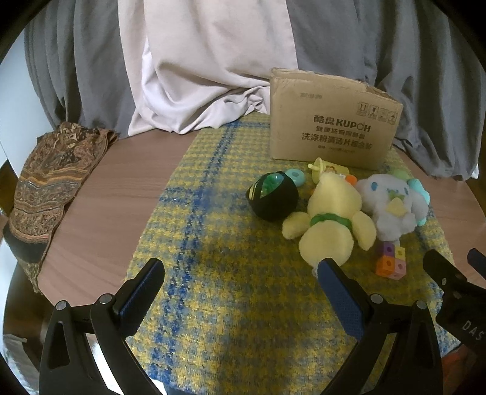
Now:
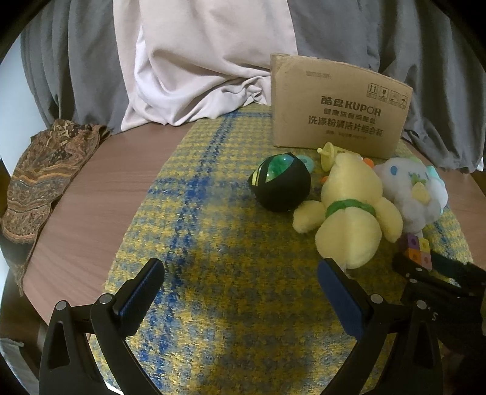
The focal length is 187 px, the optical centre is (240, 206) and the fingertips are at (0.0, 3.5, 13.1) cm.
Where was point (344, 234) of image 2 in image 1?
[322, 242]
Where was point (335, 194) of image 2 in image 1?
[317, 208]
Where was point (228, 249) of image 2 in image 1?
[229, 250]
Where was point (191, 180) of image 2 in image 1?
[197, 190]
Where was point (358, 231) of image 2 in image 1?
[334, 241]
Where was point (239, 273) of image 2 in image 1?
[237, 270]
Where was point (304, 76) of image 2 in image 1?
[298, 97]
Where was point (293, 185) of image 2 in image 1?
[283, 199]
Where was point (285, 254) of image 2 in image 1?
[274, 256]
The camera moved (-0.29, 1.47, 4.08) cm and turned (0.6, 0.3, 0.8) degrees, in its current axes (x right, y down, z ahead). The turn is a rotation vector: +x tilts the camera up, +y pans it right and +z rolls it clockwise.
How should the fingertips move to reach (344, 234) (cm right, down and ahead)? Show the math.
Match in image 1: (322, 242)
Lens distortion: too large to triangulate
Estimated depth ≈ 12.8 cm
Right of the camera ≈ 8.1 cm
Down from the camera ≈ 2.2 cm
Offset = (right, down, depth) - fingertips = (8.1, 2.2, 12.8) - (0.0, 3.5, 13.1) = (8.1, -1.3, -0.3) cm
Is that point where the fingertips would close? no
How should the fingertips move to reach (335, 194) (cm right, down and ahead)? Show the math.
Match in image 1: (317, 208)
Lens distortion: too large to triangulate
Estimated depth ≈ 16.2 cm
Right of the camera ≈ 9.1 cm
Down from the camera ≈ -1.1 cm
Offset = (right, down, depth) - fingertips = (9.1, -1.1, 16.2) - (0.0, 3.5, 13.1) = (9.1, -4.6, 3.1) cm
Is that point where the fingertips would close? no
